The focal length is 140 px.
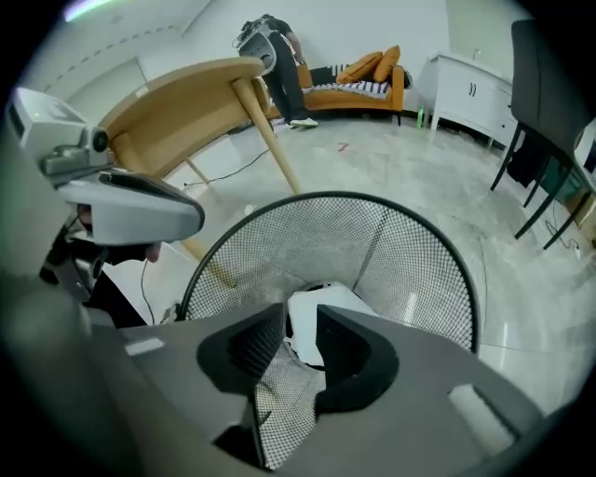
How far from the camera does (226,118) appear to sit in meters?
0.26

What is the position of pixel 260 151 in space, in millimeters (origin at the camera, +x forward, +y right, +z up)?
(1054, -328, 717)

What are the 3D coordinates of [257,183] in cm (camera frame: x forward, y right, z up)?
(71.4, -22.5, 28.4)

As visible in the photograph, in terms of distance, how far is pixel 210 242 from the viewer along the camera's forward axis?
1.749ft

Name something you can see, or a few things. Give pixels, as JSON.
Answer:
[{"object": "trash bin", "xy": [409, 261]}, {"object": "white cabinet", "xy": [470, 89]}, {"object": "crumpled white paper", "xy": [334, 298]}, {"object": "orange sofa", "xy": [359, 98]}]

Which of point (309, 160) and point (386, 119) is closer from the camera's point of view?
point (309, 160)

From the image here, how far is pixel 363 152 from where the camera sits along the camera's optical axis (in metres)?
0.70

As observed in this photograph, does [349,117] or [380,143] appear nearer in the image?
[380,143]

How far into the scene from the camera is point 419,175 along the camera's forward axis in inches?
19.61

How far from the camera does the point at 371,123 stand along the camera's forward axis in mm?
1042

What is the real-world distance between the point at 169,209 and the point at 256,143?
1.59 meters

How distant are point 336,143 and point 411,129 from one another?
31.96 inches

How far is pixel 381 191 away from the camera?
48.5cm

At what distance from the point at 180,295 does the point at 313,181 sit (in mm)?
716

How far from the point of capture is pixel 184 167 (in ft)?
5.58

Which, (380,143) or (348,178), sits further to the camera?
(380,143)

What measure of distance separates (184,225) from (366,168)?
725 mm

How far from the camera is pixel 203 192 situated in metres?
0.86
